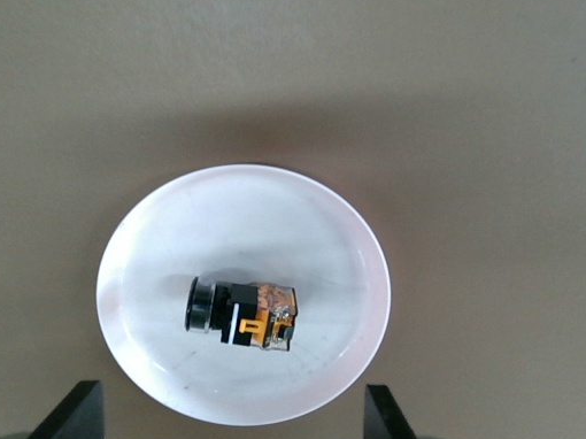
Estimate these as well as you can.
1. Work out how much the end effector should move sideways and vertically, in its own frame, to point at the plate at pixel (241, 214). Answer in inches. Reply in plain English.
Aligning the claw with the plate at pixel (241, 214) in the gripper's frame takes 0.1 inches to the left and 2.3 inches up.
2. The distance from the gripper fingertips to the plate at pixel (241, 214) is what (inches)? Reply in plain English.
Straight-line range from the fingertips to the plate at pixel (241, 214): 5.2 inches.
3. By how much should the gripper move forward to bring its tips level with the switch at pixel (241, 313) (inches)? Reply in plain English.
The gripper's remaining advance to be level with the switch at pixel (241, 313) is 4.0 inches.
